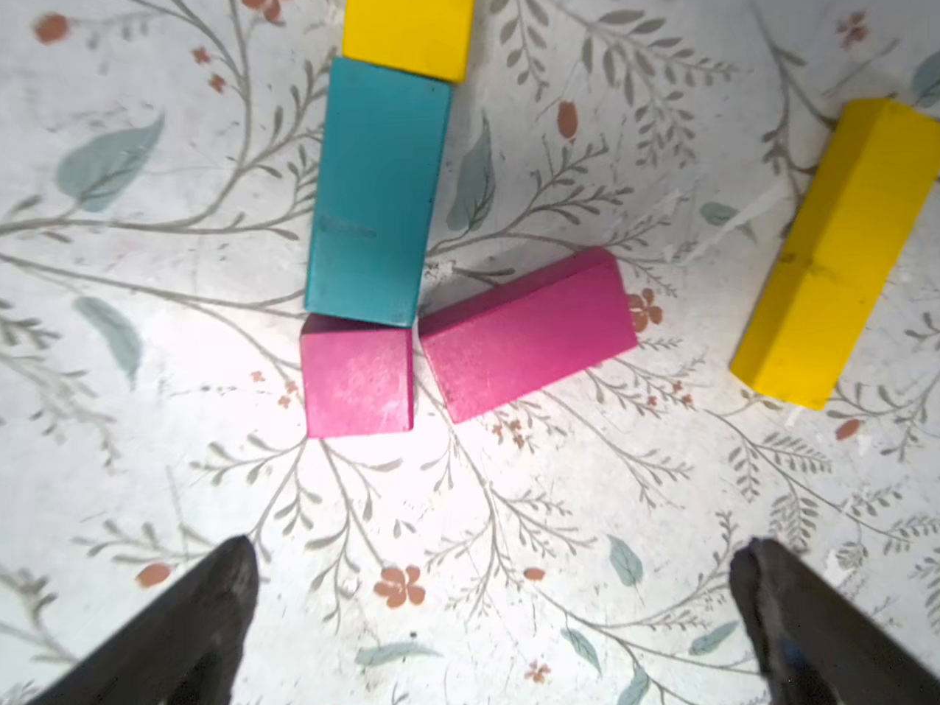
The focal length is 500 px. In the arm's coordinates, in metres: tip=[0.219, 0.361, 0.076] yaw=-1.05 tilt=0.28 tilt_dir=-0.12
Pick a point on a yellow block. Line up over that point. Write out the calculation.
Yellow block: at (885, 155)
Going straight down, the gripper lands at: (482, 426)
Offset right in the image ≈ 0.121 m
Offset up in the image ≈ 0.071 m
Image right, in the arm's axes = (cos(yaw), sin(yaw)) = (cos(-1.05), sin(-1.05)) = (0.498, -0.867)
Image up, in the arm's axes = (-sin(yaw), cos(yaw)) = (0.867, 0.498)
Move = offset right × image right + offset up × image up = 0.121 × (0.498, -0.867) + 0.071 × (0.867, 0.498) = (0.122, -0.070) m
Target = tip + move = (0.219, 0.361) + (0.122, -0.070) = (0.341, 0.291) m
Length of the move = √(0.122² + (-0.070)²) = 0.141 m
Lined up already (within 0.02 m)? 0.141 ≥ 0.02, so no
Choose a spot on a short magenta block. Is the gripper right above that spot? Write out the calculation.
Short magenta block: at (512, 339)
Going straight down, the gripper lands at: (482, 426)
Offset right in the image ≈ 0.008 m
Offset up in the image ≈ 0.024 m
Image right, in the arm's axes = (cos(yaw), sin(yaw)) = (cos(-1.05), sin(-1.05)) = (0.498, -0.867)
Image up, in the arm's axes = (-sin(yaw), cos(yaw)) = (0.867, 0.498)
Move = offset right × image right + offset up × image up = 0.008 × (0.498, -0.867) + 0.024 × (0.867, 0.498) = (0.025, 0.005) m
Target = tip + move = (0.219, 0.361) + (0.025, 0.005) = (0.244, 0.366) m
Length of the move = √(0.025² + 0.005²) = 0.025 m
Lined up (within 0.02 m)? 0.025 ≥ 0.02, so no
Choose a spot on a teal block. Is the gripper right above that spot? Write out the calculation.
Teal block: at (384, 128)
Going straight down, the gripper lands at: (482, 426)
Offset right in the image ≈ -0.024 m
Offset up in the image ≈ 0.077 m
Image right, in the arm's axes = (cos(yaw), sin(yaw)) = (cos(-1.05), sin(-1.05)) = (0.498, -0.867)
Image up, in the arm's axes = (-sin(yaw), cos(yaw)) = (0.867, 0.498)
Move = offset right × image right + offset up × image up = -0.024 × (0.498, -0.867) + 0.077 × (0.867, 0.498) = (0.055, 0.059) m
Target = tip + move = (0.219, 0.361) + (0.055, 0.059) = (0.274, 0.420) m
Length of the move = √(0.055² + 0.059²) = 0.081 m
Lined up (within 0.02 m)? 0.081 ≥ 0.02, so no
